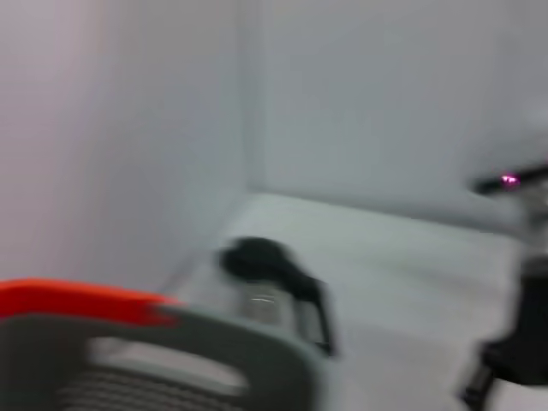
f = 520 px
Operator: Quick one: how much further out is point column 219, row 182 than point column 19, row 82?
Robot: 16.6 inches
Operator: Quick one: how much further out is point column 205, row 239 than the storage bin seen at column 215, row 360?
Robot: 17.6 inches
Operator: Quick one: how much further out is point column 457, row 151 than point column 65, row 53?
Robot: 14.5 inches
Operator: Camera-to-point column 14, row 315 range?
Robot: 14.4 inches
